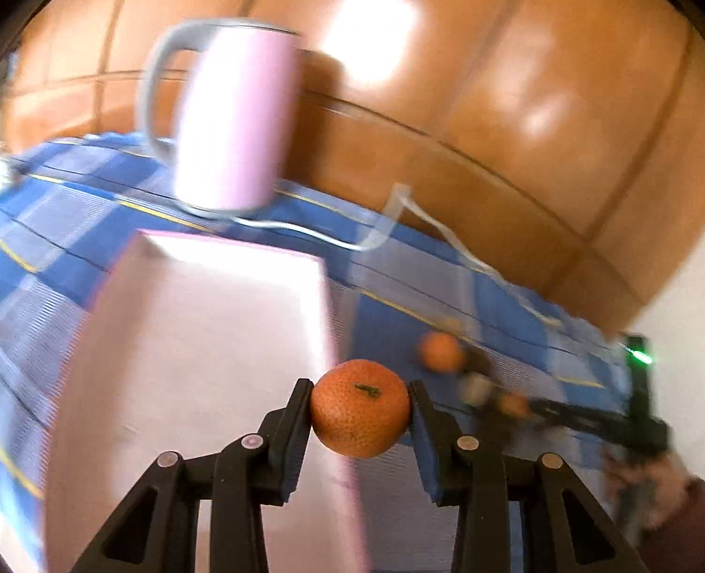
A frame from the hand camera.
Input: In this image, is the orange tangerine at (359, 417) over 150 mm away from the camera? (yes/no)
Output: No
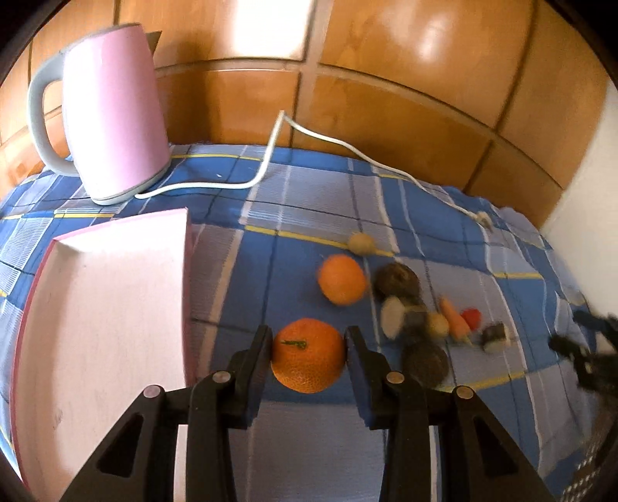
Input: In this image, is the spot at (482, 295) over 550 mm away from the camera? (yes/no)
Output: No
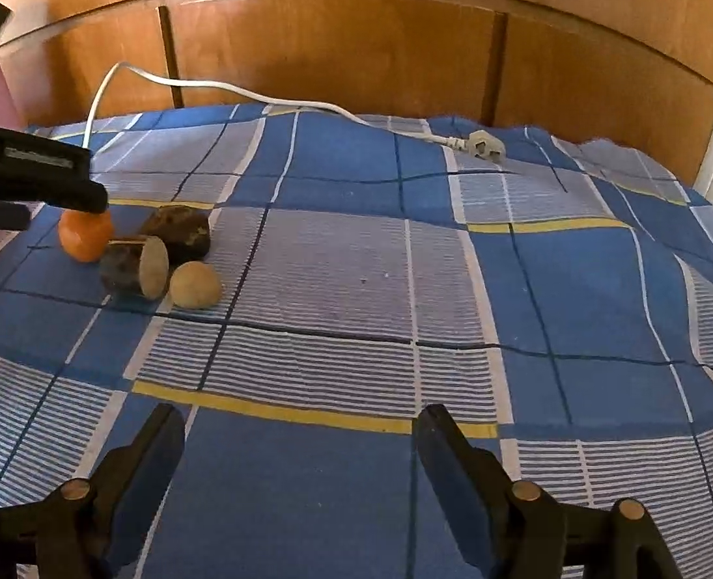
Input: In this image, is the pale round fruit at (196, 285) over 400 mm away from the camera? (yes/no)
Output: No
